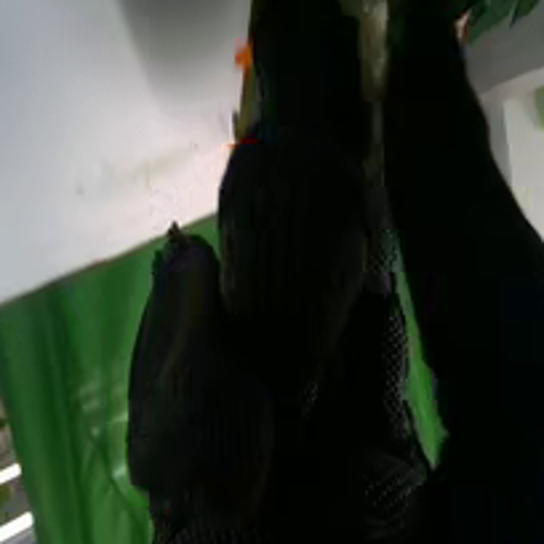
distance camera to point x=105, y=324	1.3 m
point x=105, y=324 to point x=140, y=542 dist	0.6 m
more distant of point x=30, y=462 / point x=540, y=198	point x=540, y=198
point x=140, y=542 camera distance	1.3 m
